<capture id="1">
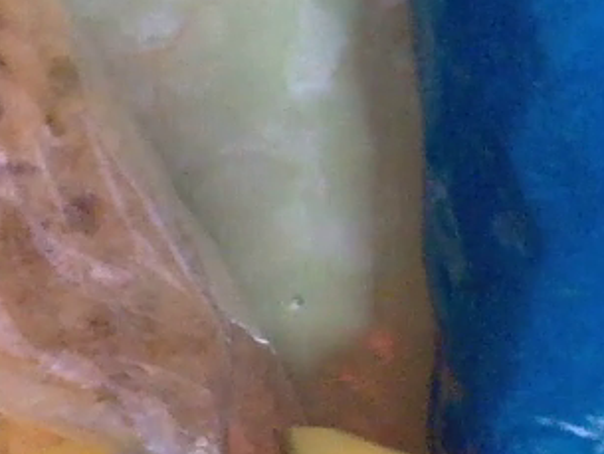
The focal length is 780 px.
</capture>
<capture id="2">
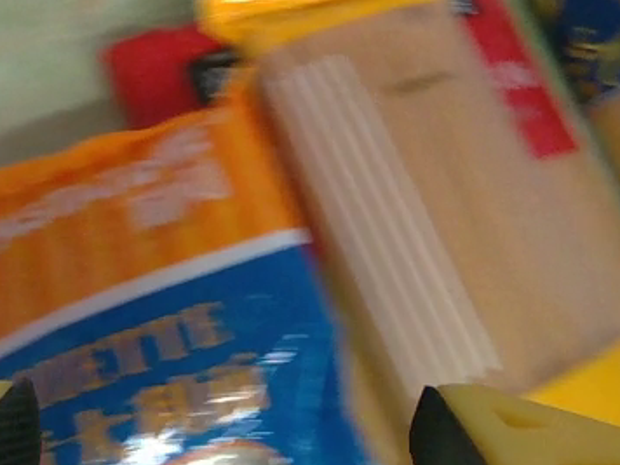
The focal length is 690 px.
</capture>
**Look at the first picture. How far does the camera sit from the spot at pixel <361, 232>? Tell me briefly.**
Roughly 12.1 centimeters.

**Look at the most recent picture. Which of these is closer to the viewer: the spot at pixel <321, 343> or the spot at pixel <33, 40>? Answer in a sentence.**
It looks like the spot at pixel <321, 343> is nearer.

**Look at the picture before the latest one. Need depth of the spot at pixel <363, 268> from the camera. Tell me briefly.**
Somewhere near 12.3 centimeters.

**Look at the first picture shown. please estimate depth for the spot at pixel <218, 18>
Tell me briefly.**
Close to 11.0 centimeters.

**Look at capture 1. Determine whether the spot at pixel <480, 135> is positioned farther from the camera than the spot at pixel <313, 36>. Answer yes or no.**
No.

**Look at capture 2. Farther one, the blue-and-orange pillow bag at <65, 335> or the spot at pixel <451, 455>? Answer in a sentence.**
The blue-and-orange pillow bag at <65, 335> is the more distant one.

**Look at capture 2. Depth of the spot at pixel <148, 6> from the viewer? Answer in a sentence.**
It's 27.3 centimeters away.

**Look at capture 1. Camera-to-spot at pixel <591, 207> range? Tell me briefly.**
8.2 centimeters.

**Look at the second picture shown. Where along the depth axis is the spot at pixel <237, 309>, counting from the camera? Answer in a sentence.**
The camera is 19.1 centimeters from the spot at pixel <237, 309>.

